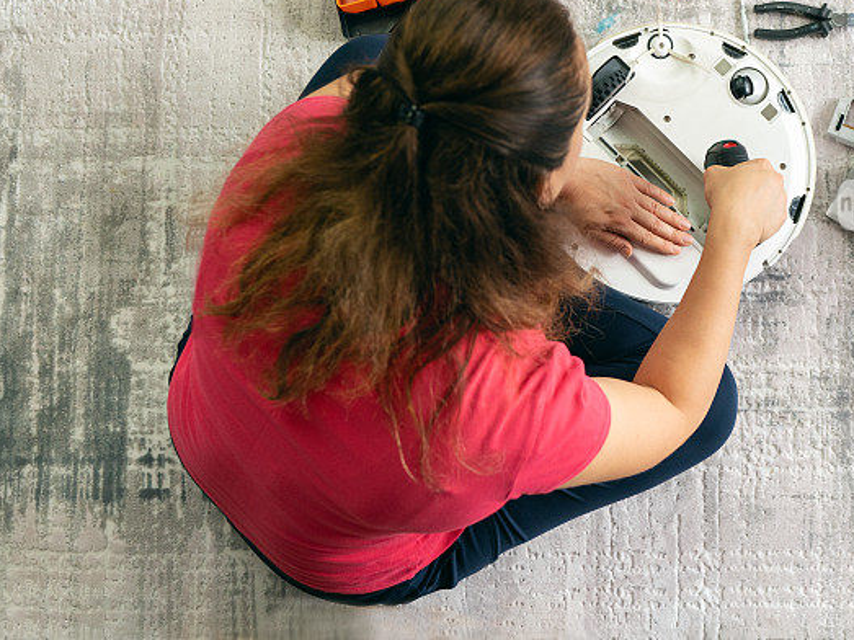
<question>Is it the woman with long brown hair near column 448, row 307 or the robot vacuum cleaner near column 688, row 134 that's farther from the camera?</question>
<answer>the robot vacuum cleaner</answer>
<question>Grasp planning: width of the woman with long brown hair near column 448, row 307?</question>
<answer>46 centimetres</answer>
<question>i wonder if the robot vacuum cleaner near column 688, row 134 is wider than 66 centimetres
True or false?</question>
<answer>false</answer>
